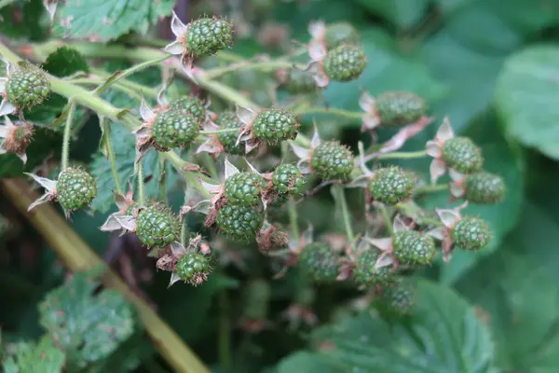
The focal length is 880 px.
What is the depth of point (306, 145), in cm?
23.7
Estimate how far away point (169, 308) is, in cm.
30.5
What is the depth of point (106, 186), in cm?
24.4
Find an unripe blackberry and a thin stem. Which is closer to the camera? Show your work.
Unripe blackberry: pixel (239, 221), depth ≈ 20.9 cm
Thin stem: pixel (248, 67), depth ≈ 25.4 cm
Depths: 20.9 < 25.4
Answer: unripe blackberry
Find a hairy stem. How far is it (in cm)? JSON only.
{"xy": [110, 151], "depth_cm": 22.2}
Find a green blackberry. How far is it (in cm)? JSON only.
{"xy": [400, 108], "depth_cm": 25.4}
